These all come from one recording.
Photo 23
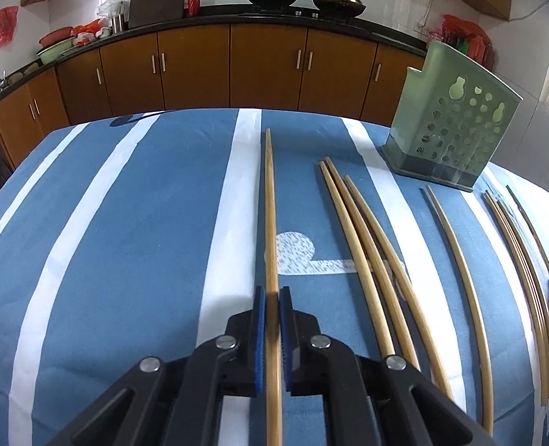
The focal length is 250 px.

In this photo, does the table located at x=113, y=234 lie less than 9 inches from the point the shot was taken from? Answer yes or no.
yes
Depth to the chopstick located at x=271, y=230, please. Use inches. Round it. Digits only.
6
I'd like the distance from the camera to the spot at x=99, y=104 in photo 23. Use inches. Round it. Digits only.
43
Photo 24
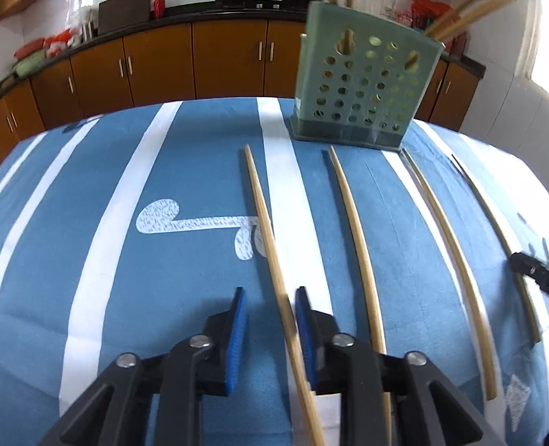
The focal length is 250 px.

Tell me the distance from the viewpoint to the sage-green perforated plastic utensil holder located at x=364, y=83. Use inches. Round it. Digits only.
8
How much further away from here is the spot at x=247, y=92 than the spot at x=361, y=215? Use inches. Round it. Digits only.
41
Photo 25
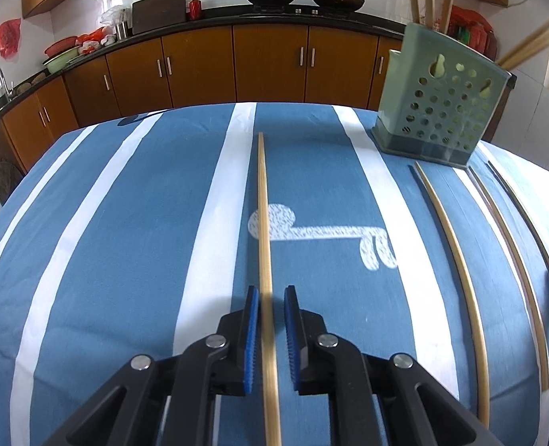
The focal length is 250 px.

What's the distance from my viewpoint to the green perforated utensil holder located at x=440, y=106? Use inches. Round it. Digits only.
7
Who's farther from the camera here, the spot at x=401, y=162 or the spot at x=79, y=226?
spot at x=401, y=162
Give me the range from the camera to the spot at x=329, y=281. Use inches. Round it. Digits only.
5
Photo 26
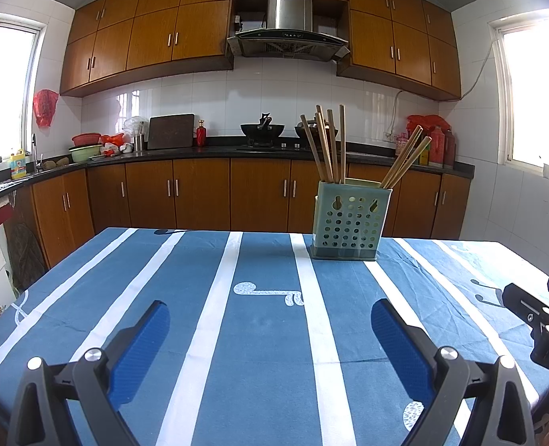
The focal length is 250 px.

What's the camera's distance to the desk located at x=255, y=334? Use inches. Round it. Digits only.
10
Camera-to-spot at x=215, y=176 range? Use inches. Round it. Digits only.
59
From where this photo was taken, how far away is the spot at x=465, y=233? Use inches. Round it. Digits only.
64
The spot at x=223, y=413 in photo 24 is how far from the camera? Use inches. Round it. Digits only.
3
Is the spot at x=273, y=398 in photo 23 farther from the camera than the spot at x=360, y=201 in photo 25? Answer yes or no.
no
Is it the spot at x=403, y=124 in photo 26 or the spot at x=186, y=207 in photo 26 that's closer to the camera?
spot at x=186, y=207 in photo 26
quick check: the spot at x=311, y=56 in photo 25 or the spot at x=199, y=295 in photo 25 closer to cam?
spot at x=199, y=295 in photo 25
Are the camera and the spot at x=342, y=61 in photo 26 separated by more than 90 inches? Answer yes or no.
no
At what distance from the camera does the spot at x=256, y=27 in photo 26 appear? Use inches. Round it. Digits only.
64
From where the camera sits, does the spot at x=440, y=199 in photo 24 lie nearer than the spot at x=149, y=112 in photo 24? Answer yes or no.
yes
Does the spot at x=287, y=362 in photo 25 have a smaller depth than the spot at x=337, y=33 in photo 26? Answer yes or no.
yes
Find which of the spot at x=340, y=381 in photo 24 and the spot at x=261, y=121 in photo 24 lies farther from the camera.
spot at x=261, y=121 in photo 24
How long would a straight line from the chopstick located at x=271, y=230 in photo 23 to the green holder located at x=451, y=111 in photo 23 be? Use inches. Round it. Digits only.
8
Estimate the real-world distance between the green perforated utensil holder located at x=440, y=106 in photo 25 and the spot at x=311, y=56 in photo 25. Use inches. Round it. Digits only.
45
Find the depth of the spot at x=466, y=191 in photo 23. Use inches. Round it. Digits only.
9
